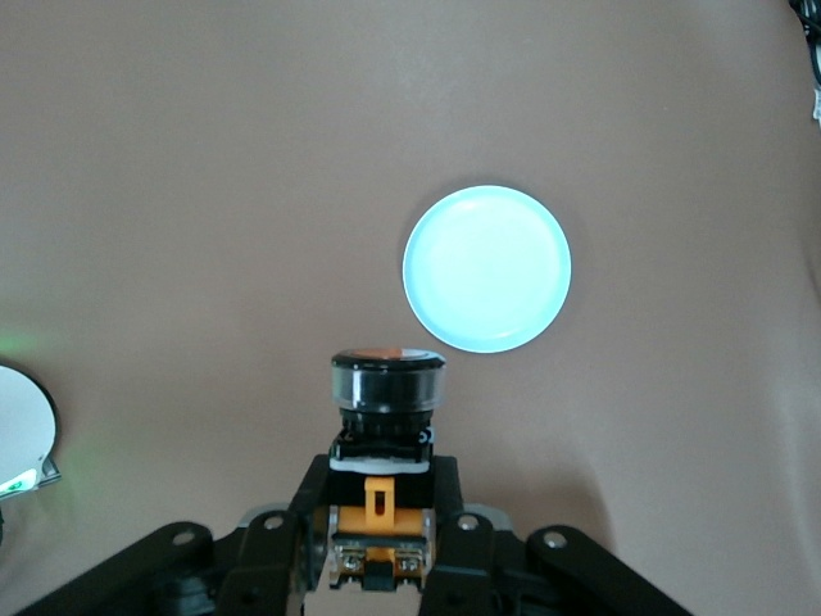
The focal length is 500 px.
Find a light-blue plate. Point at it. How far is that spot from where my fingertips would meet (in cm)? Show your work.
Where the fingertips would meet: pixel (383, 501), depth ≈ 16.4 cm
Light-blue plate: pixel (485, 266), depth ≈ 56.6 cm
Forward = object depth - fingertip depth = 56.6 - 16.4 = 40.2 cm
Right of the fingertips ≈ 9.1 cm
Down from the fingertips ≈ -11.6 cm
Total distance = √(forward² + right² + down²) = √(40.2² + 9.1² + (-11.6)²) = 42.8 cm
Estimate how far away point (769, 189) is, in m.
0.542
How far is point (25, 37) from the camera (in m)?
0.548
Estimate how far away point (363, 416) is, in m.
0.146
